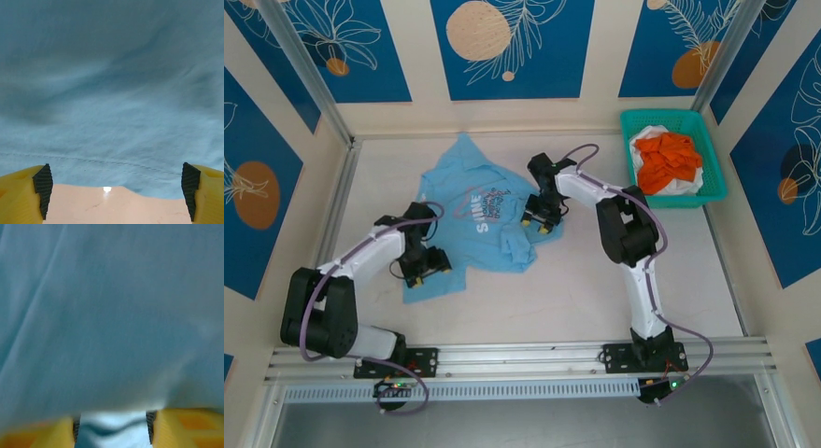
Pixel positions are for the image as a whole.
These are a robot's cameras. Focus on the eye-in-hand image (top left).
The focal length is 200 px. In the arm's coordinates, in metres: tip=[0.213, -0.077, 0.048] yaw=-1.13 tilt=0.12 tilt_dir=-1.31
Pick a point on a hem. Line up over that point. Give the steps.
Hem: pixel (102, 174)
Going straight down, the gripper lands at: (109, 133)
Gap right in the image ≈ -0.005 m
Gap up in the image ≈ -0.034 m
Image right, in the arm's axes = (cos(yaw), sin(yaw)) = (cos(-1.13), sin(-1.13)) = (0.427, -0.904)
Image up, in the arm's axes = (-sin(yaw), cos(yaw)) = (0.904, 0.427)
Move = gap right · image right + gap up · image up = -0.005 · (0.427, -0.904) + (-0.034) · (0.904, 0.427) = (-0.033, -0.010) m
Target = tip + move = (0.213, -0.077) + (-0.033, -0.010) = (0.180, -0.087) m
Length of the move = √((-0.033)² + (-0.010)²) = 0.034 m
Lined up to begin with (within 0.02 m)? 0.034 ≥ 0.02, so no
